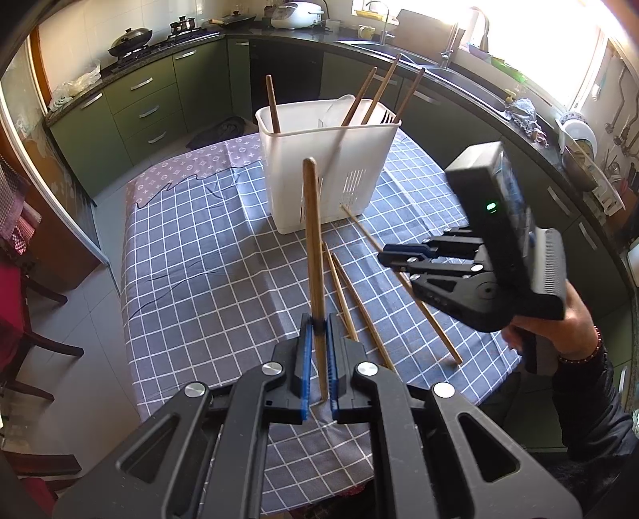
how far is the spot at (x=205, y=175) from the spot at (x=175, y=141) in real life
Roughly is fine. 155 centimetres
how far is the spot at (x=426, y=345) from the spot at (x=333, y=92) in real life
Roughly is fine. 112 centimetres
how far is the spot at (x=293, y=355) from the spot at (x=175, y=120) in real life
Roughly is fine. 187 centimetres
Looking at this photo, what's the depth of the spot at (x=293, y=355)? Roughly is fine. 9 centimetres
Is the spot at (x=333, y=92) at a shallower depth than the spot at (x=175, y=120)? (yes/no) yes
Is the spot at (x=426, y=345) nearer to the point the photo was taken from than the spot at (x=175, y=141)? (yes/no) yes
